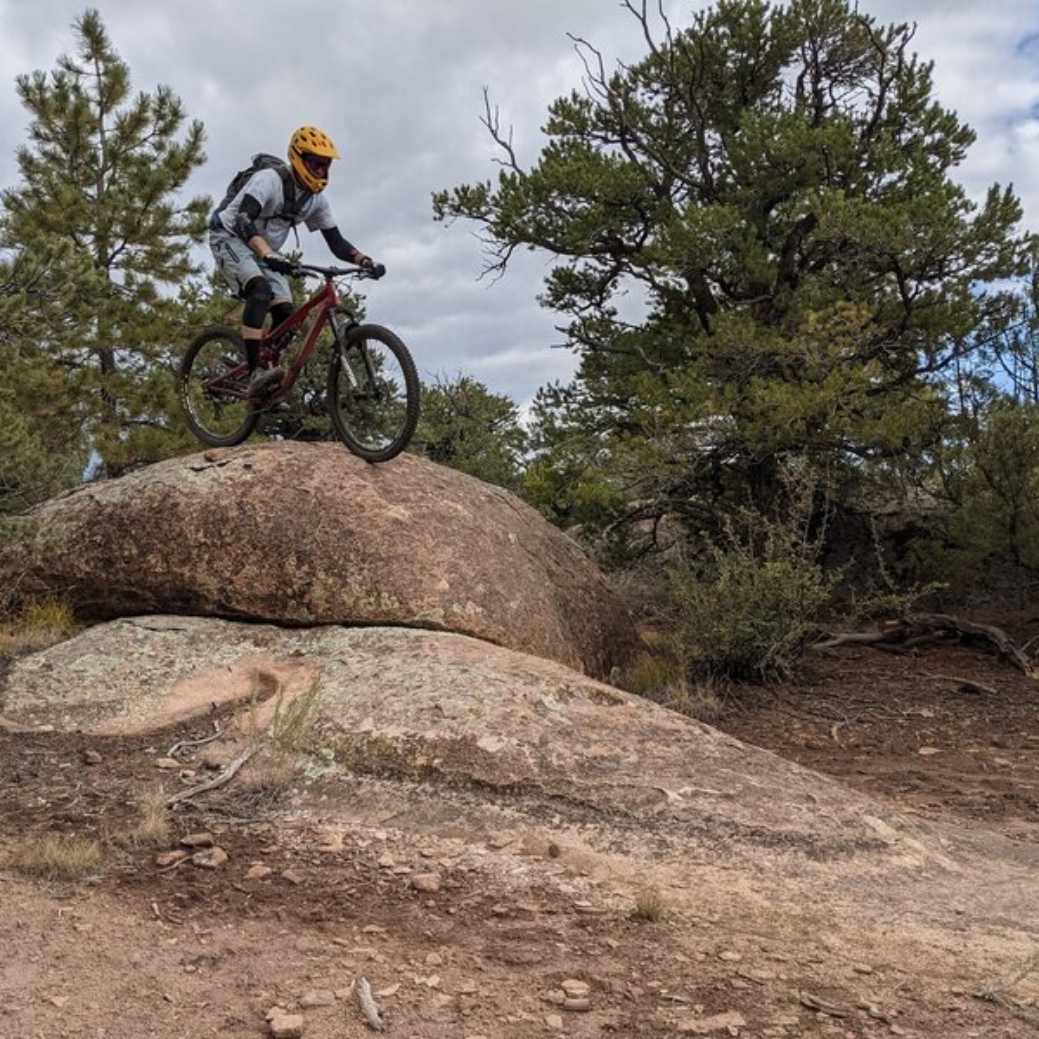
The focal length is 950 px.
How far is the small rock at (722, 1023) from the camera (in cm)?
281.8
